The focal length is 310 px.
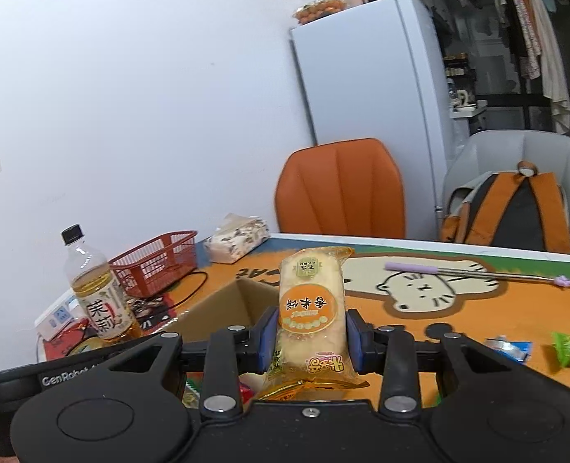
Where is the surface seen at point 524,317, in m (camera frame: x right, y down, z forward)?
(0.296, 0.106, 0.288)

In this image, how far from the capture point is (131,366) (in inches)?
2.99

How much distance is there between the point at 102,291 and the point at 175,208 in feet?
1.832

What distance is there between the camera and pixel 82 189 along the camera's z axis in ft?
2.184

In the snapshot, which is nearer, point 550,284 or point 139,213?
point 550,284

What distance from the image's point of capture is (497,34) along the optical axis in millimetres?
2078

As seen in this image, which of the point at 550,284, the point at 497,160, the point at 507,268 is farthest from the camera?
the point at 497,160

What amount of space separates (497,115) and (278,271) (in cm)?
301.2

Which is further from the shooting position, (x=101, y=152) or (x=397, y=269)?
(x=101, y=152)

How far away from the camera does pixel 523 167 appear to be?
60.5cm

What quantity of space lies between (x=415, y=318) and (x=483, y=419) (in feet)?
1.165

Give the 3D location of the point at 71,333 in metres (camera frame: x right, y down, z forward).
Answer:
(-0.468, 0.213, 0.523)

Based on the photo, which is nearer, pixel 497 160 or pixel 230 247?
pixel 230 247

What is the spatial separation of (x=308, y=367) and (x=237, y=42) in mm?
1164

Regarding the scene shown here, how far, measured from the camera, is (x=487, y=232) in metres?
0.628

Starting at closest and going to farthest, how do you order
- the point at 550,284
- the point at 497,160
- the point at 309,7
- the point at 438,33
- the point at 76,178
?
the point at 550,284
the point at 76,178
the point at 497,160
the point at 309,7
the point at 438,33

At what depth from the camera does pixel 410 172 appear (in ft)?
3.563

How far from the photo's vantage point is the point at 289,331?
12.5cm

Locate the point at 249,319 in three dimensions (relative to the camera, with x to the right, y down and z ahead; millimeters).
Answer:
(-46, 111, 378)

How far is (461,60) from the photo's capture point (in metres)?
2.292

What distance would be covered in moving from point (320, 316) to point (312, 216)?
1057mm

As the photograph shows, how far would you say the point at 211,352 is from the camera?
0.082 metres

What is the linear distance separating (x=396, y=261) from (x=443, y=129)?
2.514 feet
